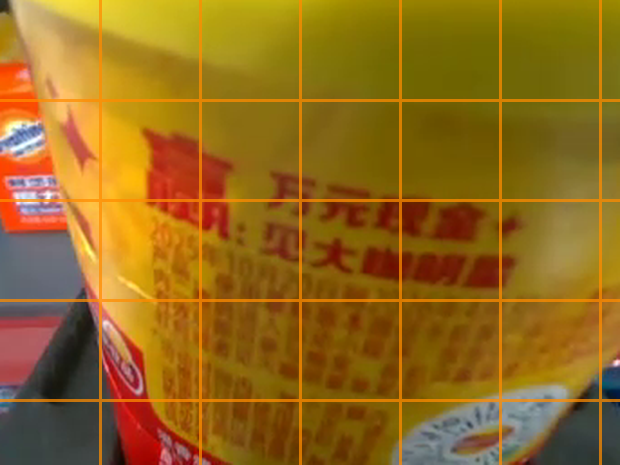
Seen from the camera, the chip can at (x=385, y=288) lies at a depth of 4.7 centimeters.
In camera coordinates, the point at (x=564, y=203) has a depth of 4.3 centimeters.
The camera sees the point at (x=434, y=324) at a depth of 4.9 centimeters.
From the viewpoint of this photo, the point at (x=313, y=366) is 5.2 centimeters away.
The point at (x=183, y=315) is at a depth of 5.3 centimeters.
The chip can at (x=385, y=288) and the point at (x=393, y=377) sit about 1.1 centimeters from each other.
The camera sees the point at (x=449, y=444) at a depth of 6.1 centimeters.
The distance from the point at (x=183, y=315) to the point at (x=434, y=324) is 2.2 centimeters.
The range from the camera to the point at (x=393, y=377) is 5.3 centimeters.
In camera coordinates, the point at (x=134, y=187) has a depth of 4.7 centimeters.
